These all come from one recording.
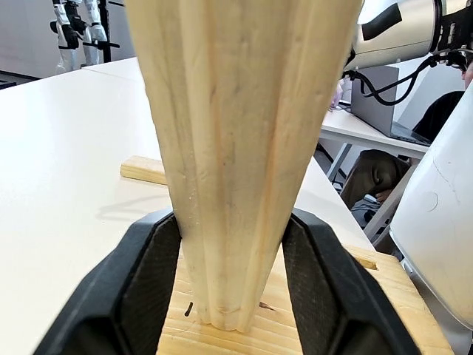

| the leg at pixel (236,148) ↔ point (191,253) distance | 54 millimeters |
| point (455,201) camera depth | 205 millimeters |
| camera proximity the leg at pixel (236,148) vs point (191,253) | the leg at pixel (236,148) |
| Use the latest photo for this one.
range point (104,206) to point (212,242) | 208 millimeters |
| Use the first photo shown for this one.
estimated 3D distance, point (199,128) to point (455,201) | 258 millimeters |
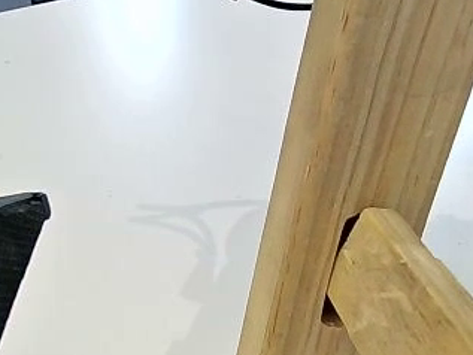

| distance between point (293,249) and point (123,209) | 238 millimeters |
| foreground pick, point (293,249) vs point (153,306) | point (293,249) |
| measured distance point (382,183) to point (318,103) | 25 millimeters |
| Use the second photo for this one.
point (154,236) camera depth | 310 millimeters |
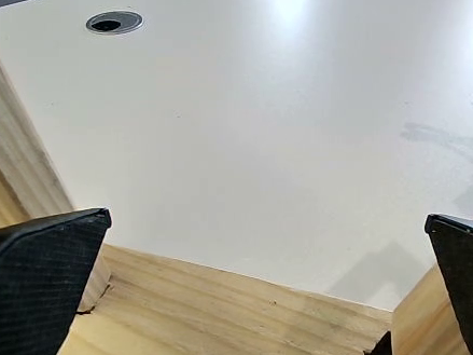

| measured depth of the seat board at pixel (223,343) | 141 millimeters |
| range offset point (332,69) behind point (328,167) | 91 millimeters |
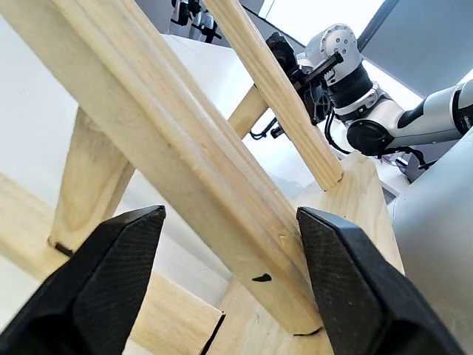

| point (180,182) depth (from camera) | 75 millimeters |
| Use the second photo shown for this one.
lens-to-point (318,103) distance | 99 millimeters |
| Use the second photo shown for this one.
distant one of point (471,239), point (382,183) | point (471,239) |
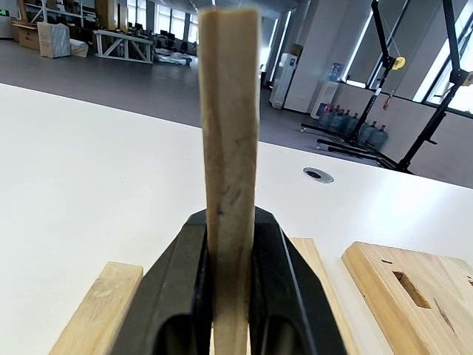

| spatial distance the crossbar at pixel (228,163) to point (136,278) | 131 millimeters |
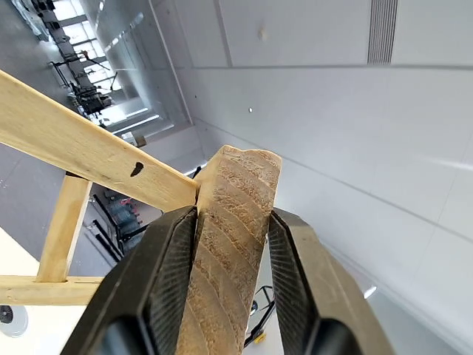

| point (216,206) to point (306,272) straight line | 46 millimeters |
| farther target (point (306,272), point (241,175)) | point (241,175) |
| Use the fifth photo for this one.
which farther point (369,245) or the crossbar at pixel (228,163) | point (369,245) |
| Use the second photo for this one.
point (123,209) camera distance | 328 millimeters |
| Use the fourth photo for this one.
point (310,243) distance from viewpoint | 78 millimeters |
